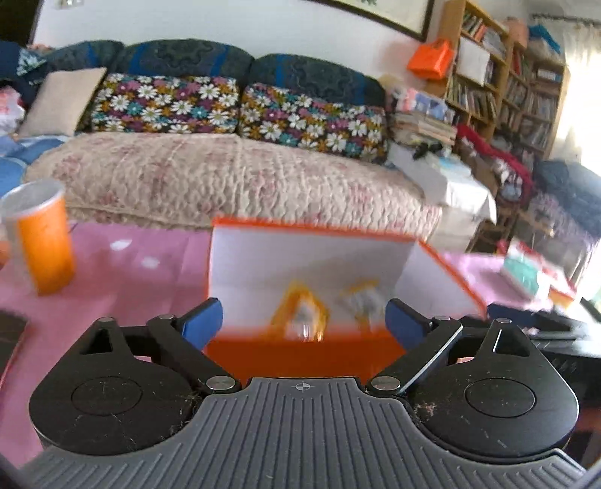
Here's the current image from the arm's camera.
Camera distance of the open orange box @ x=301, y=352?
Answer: 0.186 metres
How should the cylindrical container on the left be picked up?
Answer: Grip its sides gently, keeping it upright.
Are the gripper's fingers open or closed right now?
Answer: The gripper is open, with a wide gap between its fingers.
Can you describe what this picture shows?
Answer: A black and gray gripper faces an open orange and white box with small packets inside, on a pink-covered surface in a living room with a sofa, floral cushions and a full bookshelf behind.
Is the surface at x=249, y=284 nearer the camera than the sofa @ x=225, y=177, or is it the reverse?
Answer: the surface at x=249, y=284
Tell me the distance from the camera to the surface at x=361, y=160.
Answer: 1.322 metres
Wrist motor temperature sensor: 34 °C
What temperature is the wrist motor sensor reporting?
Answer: 34 °C
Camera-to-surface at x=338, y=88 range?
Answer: 1.373 metres
